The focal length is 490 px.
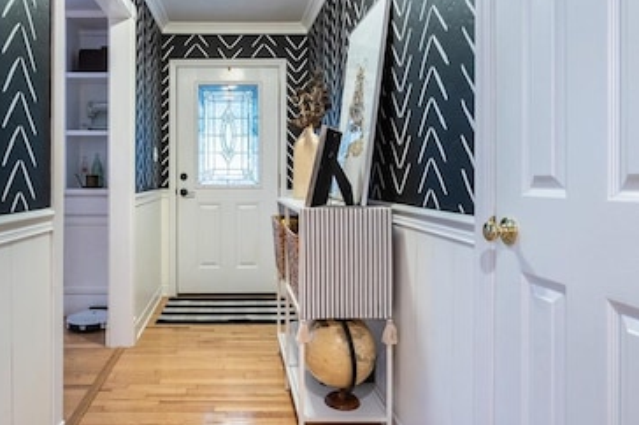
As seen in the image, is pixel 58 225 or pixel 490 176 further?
pixel 58 225

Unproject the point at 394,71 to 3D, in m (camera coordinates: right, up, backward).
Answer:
(0.27, 0.55, -1.96)

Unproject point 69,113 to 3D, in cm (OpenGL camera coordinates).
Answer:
(-201, 79, -360)

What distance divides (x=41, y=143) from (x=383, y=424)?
5.64 feet

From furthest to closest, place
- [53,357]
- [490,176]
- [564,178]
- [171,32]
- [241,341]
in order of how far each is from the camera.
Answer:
[171,32] → [241,341] → [53,357] → [490,176] → [564,178]

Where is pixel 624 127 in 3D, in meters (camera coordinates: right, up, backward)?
(0.48, 0.14, -0.90)

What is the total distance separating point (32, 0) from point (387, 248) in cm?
146

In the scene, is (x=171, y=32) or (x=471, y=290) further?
(x=171, y=32)

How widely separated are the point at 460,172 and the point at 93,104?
316 centimetres

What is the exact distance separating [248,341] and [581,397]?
232 cm

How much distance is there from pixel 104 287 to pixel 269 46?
7.95ft

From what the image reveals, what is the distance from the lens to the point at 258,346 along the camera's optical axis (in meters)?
3.01

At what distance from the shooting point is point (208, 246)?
4.14 meters

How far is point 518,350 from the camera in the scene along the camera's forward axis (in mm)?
1229

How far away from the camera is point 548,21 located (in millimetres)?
1079

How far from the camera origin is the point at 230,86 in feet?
13.5

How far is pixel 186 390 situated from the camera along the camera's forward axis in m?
2.32

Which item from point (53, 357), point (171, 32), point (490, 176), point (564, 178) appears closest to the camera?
point (564, 178)

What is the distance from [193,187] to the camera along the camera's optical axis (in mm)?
4103

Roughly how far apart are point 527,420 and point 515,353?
0.45ft

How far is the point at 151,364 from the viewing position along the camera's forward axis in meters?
2.61

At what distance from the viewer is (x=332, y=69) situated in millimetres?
3146

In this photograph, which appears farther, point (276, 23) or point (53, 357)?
point (276, 23)
